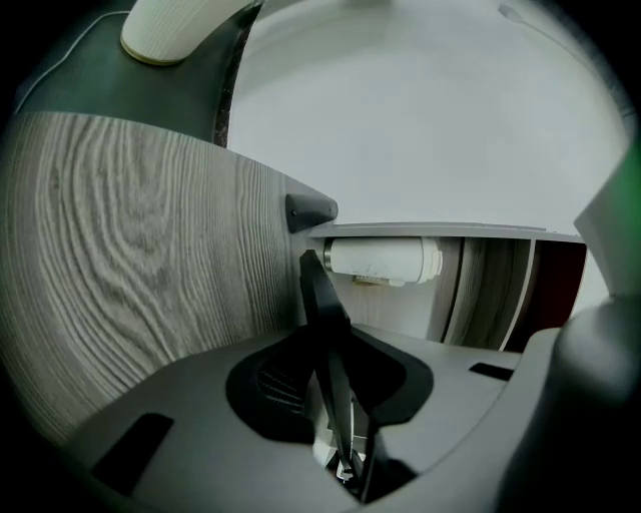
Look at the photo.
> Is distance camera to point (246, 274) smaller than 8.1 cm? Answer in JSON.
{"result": false}
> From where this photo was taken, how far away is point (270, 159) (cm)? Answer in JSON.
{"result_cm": 35.0}
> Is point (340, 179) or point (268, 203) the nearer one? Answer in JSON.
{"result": "point (268, 203)"}
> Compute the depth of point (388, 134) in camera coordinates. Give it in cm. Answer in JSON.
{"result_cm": 24.8}
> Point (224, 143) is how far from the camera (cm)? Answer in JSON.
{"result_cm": 39.6}
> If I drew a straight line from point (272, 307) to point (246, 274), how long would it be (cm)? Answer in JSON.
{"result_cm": 5.0}
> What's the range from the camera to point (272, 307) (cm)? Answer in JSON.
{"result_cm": 14.4}
